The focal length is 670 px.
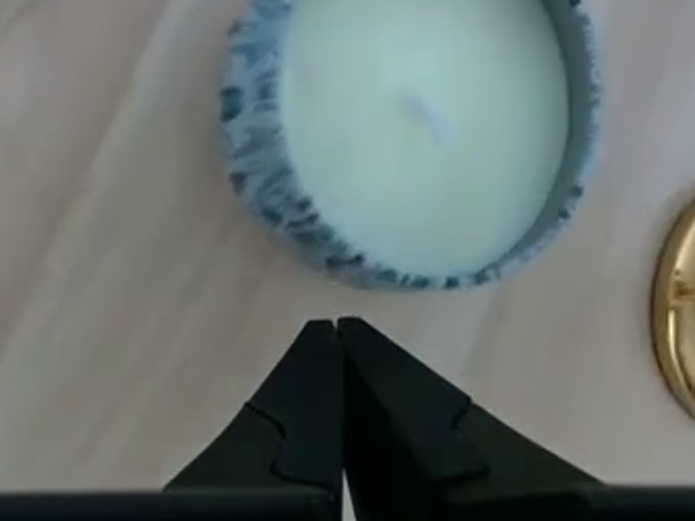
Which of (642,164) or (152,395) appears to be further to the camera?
(642,164)

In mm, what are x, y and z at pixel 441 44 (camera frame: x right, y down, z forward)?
(14, -34, 105)

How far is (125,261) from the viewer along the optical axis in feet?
0.389

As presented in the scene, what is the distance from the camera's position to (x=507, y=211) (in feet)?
0.371

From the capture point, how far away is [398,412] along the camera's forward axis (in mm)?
75

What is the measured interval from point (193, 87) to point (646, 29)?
0.109 m

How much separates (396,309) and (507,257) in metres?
0.036

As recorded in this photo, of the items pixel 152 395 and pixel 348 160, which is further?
pixel 152 395

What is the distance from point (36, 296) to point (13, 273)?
0.146 m

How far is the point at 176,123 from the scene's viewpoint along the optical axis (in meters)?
0.120

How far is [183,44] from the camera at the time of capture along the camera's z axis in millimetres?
119

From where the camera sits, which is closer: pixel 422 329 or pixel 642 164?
pixel 422 329

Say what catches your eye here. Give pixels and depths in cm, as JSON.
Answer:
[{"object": "speckled blue-grey cup", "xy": [410, 94], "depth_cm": 10.4}]

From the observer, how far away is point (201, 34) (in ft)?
0.394

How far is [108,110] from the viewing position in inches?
9.85

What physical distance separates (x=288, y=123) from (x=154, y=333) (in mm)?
50

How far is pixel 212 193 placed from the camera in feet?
0.406

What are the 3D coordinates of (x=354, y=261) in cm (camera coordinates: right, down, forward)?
(0.1, 0.0, 10.1)
